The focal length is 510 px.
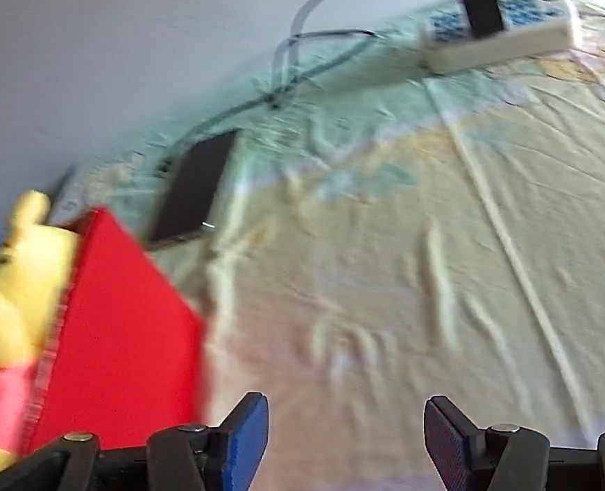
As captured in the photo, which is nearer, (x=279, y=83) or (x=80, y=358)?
(x=80, y=358)

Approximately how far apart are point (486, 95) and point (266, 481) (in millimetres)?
375

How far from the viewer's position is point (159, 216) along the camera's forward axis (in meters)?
0.52

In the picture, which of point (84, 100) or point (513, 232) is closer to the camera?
point (513, 232)

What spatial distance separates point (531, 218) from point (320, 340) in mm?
165

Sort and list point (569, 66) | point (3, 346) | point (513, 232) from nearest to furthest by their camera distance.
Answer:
point (3, 346), point (513, 232), point (569, 66)

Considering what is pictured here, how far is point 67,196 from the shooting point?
692mm

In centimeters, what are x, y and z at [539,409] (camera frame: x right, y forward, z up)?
(12.2, 24.0, -8.5)

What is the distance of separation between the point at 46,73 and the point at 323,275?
1.862 ft

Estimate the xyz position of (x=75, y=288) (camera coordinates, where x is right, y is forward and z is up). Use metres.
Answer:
(-0.123, 0.262, -0.021)

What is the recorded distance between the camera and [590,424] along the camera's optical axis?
22.1cm

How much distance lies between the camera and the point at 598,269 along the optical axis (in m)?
0.28

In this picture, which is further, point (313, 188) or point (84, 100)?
point (84, 100)

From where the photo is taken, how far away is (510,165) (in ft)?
1.22

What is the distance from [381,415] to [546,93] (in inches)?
12.61

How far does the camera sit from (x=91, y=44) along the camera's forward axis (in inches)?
25.50

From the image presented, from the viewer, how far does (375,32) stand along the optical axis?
633 mm

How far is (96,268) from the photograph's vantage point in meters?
0.28

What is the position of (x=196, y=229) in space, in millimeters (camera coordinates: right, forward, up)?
(-97, 469, 15)

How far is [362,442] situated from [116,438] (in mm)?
135

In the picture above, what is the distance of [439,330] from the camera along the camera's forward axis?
30.1cm

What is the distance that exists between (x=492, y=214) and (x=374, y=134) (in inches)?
6.41

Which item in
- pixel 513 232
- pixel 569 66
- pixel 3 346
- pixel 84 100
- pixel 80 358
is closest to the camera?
pixel 3 346
